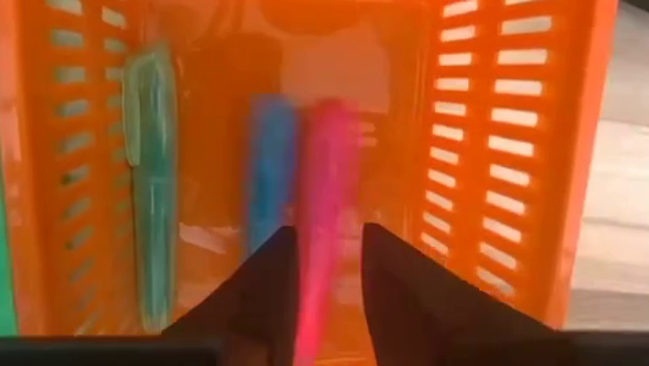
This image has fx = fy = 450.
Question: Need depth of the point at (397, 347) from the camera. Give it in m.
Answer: Its depth is about 0.081 meters.

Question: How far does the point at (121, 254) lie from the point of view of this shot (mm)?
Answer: The camera is 119 millimeters from the point at (121, 254).

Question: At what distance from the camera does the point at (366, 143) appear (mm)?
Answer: Somewhere near 145 millimeters.

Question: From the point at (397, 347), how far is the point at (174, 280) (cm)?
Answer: 8.5 centimeters or so.

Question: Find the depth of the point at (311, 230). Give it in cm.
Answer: Somewhere near 13.7 centimeters.

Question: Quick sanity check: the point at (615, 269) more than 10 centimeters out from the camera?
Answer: yes

